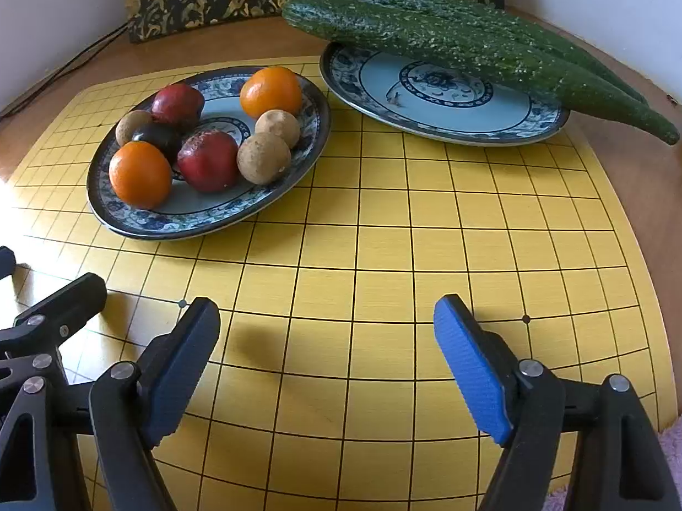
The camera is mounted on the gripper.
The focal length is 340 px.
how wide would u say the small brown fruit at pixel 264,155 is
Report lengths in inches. 1.0in
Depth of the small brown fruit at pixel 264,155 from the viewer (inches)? 5.8in
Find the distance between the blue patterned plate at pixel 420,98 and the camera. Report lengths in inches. 8.1in
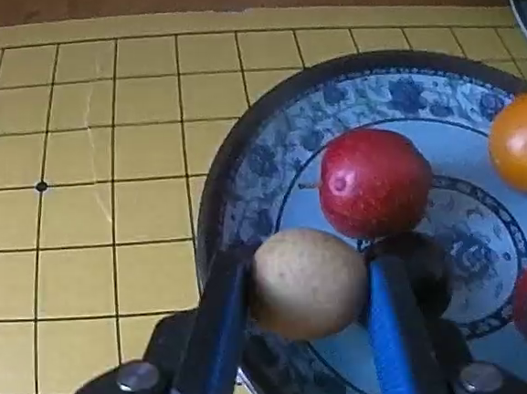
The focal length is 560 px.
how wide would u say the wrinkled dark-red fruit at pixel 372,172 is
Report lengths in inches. 1.2in
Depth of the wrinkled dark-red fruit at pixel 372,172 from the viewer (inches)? 5.7in
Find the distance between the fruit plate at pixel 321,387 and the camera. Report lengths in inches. 5.1in
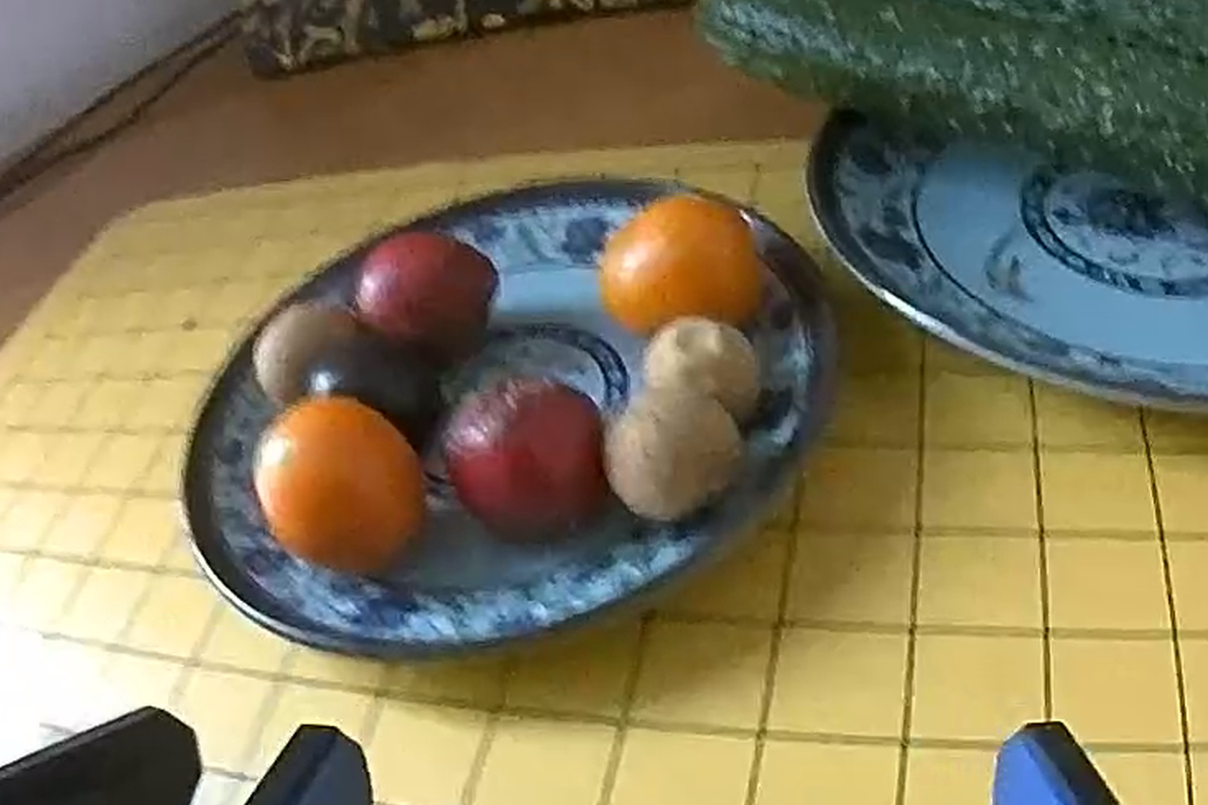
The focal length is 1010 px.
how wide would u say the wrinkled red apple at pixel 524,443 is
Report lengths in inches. 1.1in
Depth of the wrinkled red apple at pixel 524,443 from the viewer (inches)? 7.1in
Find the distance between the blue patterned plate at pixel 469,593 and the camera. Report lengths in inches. 7.5in
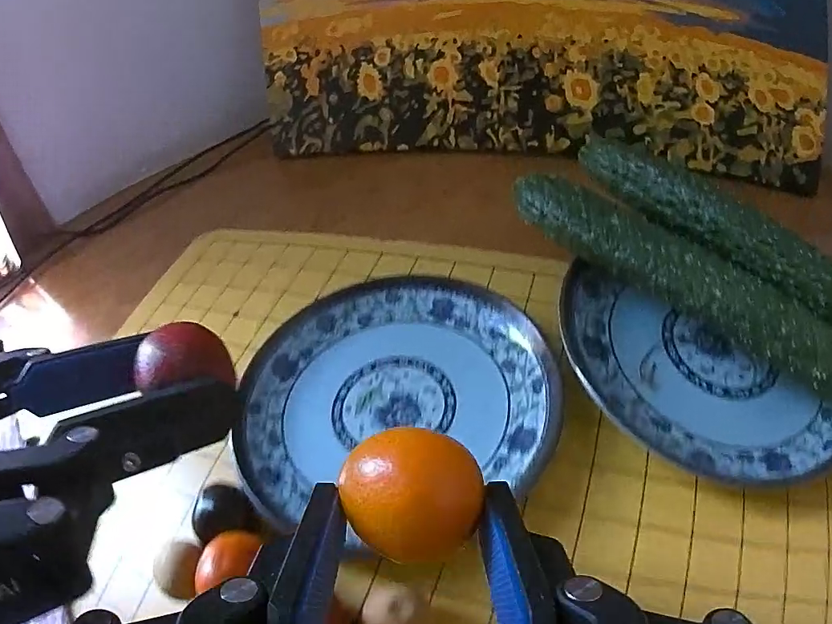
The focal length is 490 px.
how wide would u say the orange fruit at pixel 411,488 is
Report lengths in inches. 1.3in
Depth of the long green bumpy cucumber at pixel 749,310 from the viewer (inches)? 7.0in
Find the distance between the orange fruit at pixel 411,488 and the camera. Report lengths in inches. 4.1in
